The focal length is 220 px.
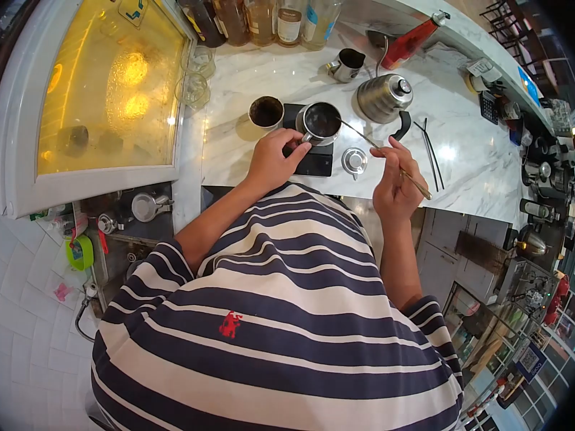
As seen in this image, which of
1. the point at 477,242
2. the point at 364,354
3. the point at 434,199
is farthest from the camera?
the point at 477,242

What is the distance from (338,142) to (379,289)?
0.436m

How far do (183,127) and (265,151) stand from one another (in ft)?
1.004

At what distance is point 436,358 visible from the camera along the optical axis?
0.179m

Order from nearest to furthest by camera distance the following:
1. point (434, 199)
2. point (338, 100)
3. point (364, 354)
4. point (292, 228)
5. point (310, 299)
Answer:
point (364, 354) < point (310, 299) < point (292, 228) < point (338, 100) < point (434, 199)

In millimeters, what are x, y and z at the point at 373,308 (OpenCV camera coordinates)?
(91, 96, 204)

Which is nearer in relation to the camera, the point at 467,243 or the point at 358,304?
the point at 358,304

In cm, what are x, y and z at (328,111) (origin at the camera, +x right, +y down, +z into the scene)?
(7.9, -19.5, 38.1)

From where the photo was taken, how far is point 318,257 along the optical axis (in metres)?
0.259

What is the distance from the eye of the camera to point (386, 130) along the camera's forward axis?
0.560m

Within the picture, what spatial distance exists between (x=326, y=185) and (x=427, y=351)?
18.23 inches

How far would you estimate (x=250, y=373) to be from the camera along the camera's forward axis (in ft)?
0.443

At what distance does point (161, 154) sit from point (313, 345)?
0.480 meters

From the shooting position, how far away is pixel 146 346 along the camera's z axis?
5.55 inches

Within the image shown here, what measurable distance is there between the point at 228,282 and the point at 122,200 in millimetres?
559

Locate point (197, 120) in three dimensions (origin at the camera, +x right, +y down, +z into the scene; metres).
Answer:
(-0.237, -0.261, 0.522)

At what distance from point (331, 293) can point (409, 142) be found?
57.2 centimetres

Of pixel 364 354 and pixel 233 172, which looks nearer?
pixel 364 354

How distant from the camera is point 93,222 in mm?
553

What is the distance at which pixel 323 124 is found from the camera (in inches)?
15.74

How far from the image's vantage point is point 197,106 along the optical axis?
510 mm

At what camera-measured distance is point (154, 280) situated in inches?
10.10

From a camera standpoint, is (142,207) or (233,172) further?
(233,172)
